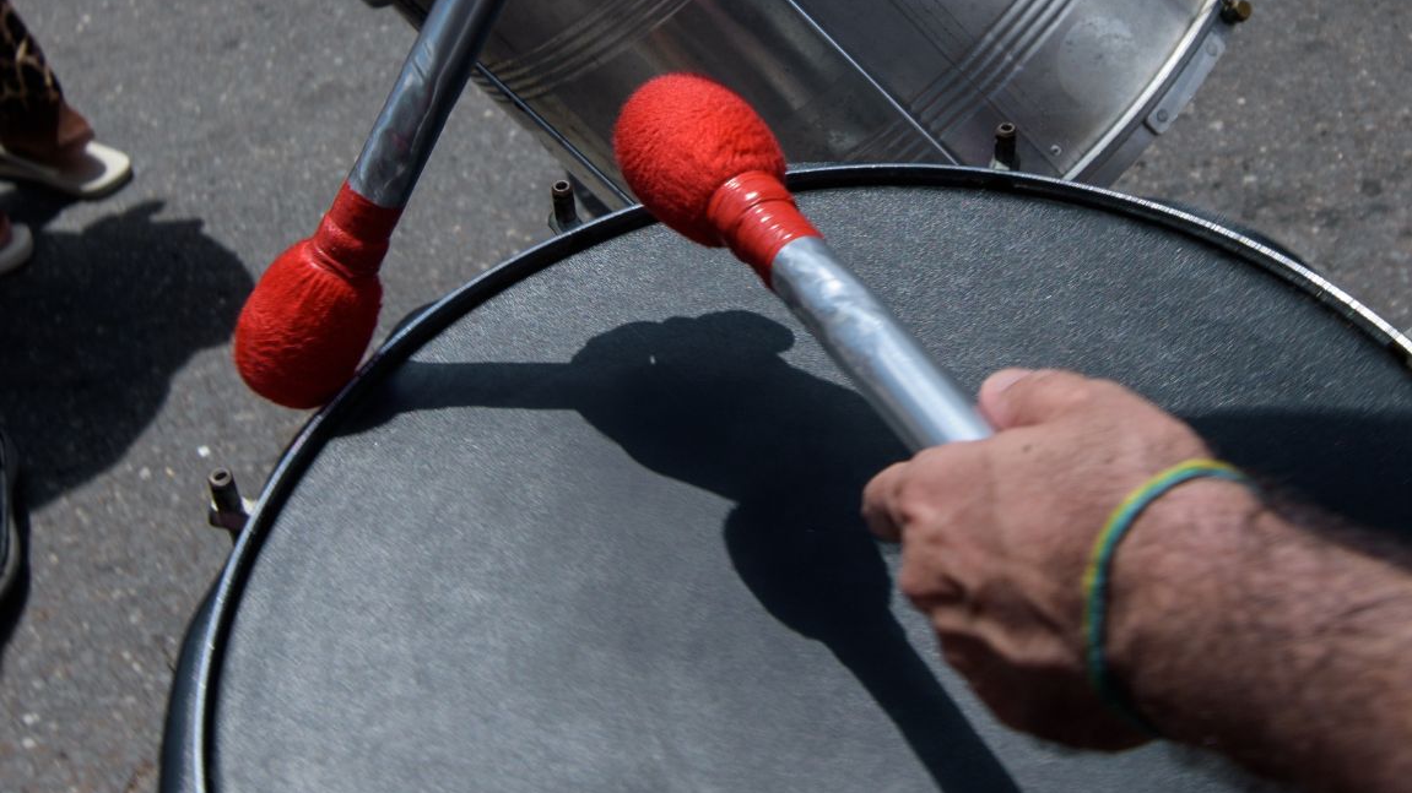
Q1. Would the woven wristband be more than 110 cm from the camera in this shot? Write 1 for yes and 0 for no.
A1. 0

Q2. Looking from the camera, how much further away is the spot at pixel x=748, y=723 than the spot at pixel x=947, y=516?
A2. Around 14.1 cm deeper.

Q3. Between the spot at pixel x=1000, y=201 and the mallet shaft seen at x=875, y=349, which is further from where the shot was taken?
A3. The more distant is the spot at pixel x=1000, y=201.

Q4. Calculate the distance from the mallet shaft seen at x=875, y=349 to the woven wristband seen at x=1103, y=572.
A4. Somewhere around 13.8 cm.

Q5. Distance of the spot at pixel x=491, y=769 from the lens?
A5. About 64.2 cm.

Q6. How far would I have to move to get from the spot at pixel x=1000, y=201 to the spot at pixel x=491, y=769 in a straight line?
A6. That's roughly 31.2 cm.

